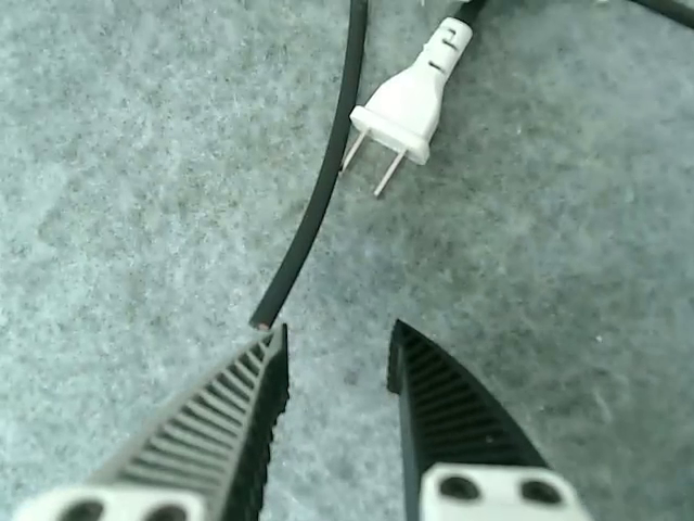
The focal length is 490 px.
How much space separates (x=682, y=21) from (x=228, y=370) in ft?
0.486

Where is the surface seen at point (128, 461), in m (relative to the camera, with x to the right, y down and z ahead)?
(-0.035, 0.033, 0.080)

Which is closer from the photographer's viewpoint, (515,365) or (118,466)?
(118,466)

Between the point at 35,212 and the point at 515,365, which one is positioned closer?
the point at 515,365

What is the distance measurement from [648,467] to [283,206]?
0.126 meters

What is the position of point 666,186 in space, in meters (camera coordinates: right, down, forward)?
(0.086, -0.020, 0.132)

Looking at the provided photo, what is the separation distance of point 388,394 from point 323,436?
2.4 cm

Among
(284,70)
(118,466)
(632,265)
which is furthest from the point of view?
(284,70)

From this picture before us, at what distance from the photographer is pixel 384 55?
149 millimetres

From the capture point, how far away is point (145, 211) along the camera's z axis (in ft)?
0.538

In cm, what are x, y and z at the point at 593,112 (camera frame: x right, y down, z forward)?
(6.9, -4.1, 13.6)

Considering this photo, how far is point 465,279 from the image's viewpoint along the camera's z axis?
0.465ft

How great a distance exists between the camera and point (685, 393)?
0.424 ft

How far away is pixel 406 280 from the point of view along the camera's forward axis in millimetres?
145

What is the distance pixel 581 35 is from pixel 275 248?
4.22 inches

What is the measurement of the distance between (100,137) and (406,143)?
10.7 cm

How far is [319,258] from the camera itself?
0.151 m

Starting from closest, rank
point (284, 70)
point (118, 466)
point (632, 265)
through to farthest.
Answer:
1. point (118, 466)
2. point (632, 265)
3. point (284, 70)

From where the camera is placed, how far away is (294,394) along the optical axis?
151 millimetres

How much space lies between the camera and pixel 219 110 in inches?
6.29

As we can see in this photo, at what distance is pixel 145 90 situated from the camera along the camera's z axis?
16.6 cm

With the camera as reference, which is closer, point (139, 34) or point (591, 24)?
point (591, 24)

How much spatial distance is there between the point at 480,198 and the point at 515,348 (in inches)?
1.73
